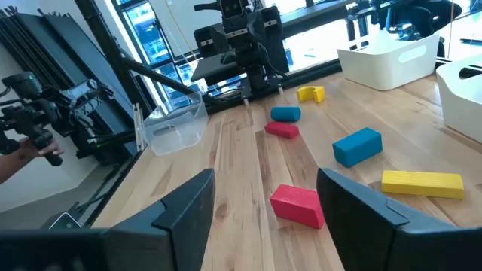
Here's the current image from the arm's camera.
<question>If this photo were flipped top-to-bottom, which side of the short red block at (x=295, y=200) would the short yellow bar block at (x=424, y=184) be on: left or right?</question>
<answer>Right</answer>
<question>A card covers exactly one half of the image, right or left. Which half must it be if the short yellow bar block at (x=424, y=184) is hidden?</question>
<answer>Right</answer>
